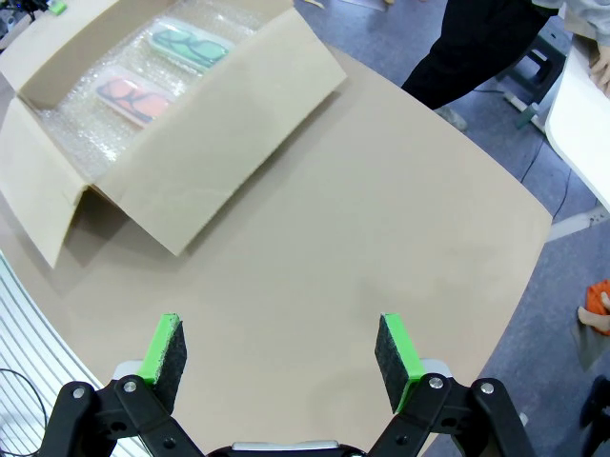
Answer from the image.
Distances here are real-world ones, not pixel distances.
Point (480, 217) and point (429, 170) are 9.9 cm apart.
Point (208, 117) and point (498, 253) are 41.5 cm apart.
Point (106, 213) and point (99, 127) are 13.6 cm apart.
